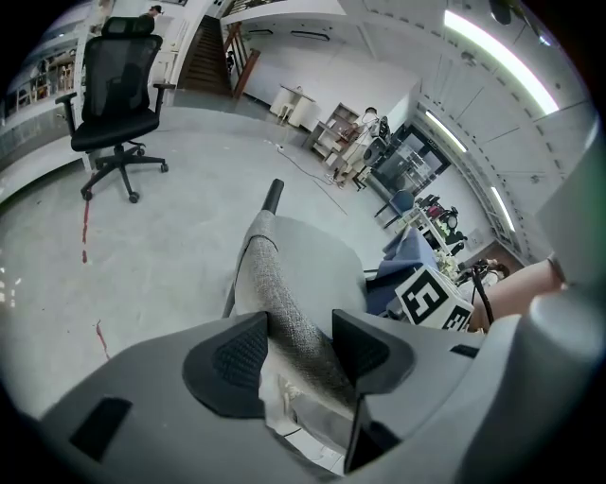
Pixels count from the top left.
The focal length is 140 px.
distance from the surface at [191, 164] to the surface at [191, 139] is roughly 2 ft
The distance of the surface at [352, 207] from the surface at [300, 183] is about 3 ft.
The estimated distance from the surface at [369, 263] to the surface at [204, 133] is 9 ft.
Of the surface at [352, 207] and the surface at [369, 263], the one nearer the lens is the surface at [369, 263].
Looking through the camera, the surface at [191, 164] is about 3 ft away.
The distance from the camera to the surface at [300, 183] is 6 ft.
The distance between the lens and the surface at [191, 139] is 4 ft.
